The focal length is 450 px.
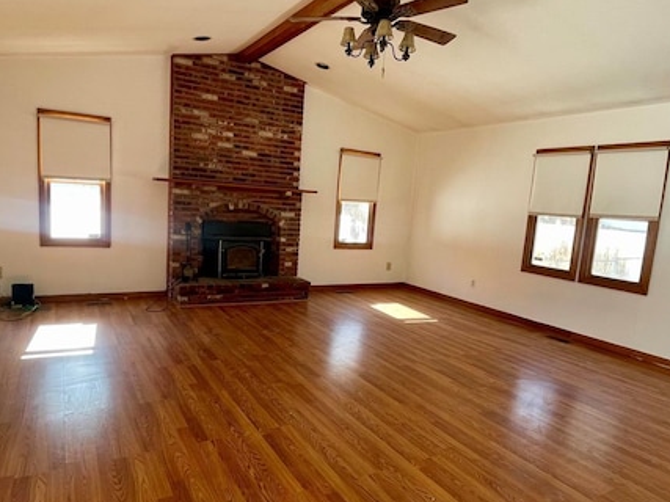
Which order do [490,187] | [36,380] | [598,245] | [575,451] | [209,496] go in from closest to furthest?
[209,496] → [575,451] → [36,380] → [598,245] → [490,187]

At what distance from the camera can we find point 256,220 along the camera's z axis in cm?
630

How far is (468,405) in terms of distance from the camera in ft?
10.4

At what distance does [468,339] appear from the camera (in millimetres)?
4806

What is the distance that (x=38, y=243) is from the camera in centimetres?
515

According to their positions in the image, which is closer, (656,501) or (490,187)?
(656,501)

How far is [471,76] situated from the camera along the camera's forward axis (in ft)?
15.5

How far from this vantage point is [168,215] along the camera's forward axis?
5768mm

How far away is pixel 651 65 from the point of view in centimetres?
370

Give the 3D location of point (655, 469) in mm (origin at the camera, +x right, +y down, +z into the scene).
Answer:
(1821, 1247, 2514)

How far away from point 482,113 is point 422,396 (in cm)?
397

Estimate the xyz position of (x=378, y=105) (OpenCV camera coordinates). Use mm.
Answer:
(641, -2101, 6567)

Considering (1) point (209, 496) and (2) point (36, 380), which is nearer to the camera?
(1) point (209, 496)

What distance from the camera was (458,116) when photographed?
20.1 ft

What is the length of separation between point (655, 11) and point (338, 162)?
4.34m

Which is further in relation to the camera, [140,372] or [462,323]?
[462,323]

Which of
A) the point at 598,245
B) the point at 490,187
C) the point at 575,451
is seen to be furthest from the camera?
the point at 490,187

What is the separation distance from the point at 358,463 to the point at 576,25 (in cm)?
346

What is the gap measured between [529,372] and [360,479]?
7.65ft

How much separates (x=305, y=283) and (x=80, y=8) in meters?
3.80

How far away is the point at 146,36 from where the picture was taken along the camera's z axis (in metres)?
4.63

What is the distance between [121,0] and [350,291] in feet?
15.6

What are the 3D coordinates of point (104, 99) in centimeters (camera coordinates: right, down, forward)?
(-270, -177, 530)
